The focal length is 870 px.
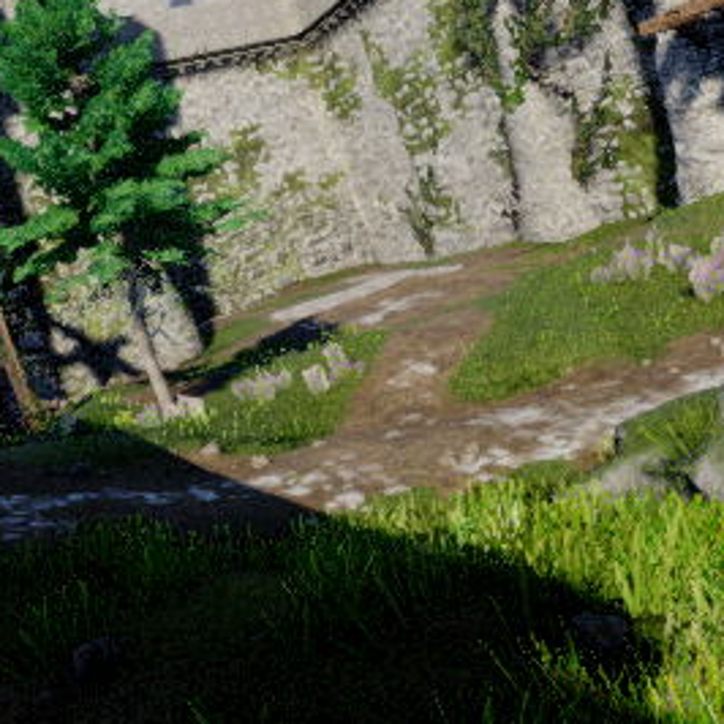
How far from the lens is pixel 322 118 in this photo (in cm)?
4739

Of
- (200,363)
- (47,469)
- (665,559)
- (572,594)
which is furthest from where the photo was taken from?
(200,363)

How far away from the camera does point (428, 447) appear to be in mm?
12356

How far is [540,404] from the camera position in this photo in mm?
13631

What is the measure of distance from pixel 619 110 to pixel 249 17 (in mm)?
22636

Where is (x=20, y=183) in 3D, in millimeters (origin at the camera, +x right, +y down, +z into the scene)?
(-13046, -6862, 32245)

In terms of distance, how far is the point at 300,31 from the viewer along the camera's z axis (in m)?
45.9

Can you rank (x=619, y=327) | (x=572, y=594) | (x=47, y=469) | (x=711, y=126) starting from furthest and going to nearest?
1. (x=711, y=126)
2. (x=619, y=327)
3. (x=47, y=469)
4. (x=572, y=594)

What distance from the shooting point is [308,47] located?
46629mm

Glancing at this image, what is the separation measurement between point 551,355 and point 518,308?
9.68ft

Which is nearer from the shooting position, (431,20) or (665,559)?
(665,559)

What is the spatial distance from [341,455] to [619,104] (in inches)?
902

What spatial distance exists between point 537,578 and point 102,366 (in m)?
29.7

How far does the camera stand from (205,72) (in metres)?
44.3

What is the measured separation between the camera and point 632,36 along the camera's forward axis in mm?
29373

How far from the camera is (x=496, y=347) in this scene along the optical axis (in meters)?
16.5

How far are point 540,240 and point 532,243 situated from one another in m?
0.39

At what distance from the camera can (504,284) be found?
1155 inches

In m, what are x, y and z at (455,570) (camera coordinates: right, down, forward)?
(0.61, 1.35, 5.84)

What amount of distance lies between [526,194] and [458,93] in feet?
21.1

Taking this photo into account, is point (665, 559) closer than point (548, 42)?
Yes

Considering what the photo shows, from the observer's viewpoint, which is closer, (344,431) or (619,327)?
(344,431)

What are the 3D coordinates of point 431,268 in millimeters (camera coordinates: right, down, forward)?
(2915, -4112, 37208)
